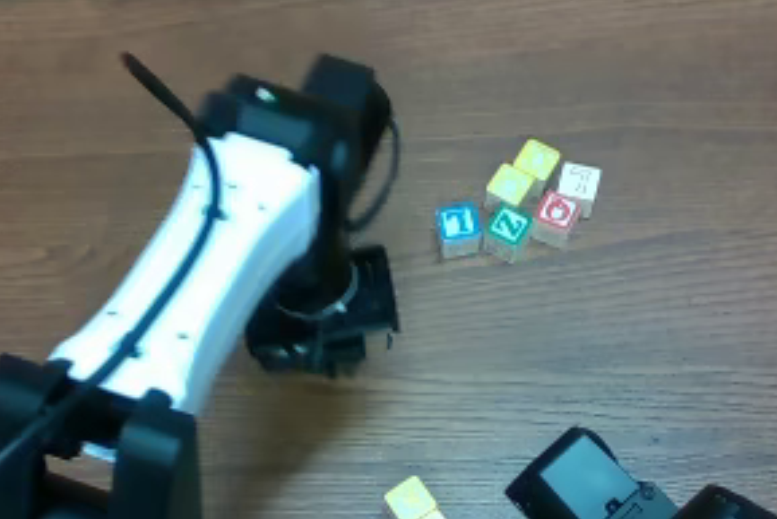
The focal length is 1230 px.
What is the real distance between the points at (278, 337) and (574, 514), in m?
0.243
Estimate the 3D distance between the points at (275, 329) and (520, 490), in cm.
21.2
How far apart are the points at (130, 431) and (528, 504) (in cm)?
26.0
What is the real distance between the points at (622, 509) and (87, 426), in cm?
28.3
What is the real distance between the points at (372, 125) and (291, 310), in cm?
12.5
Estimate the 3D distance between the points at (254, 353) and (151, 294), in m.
0.243
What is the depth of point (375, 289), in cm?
80.5
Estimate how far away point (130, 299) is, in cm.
55.4
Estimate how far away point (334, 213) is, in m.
0.674
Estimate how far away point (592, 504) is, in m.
0.649
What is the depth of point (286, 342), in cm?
79.4
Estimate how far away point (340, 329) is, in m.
0.793
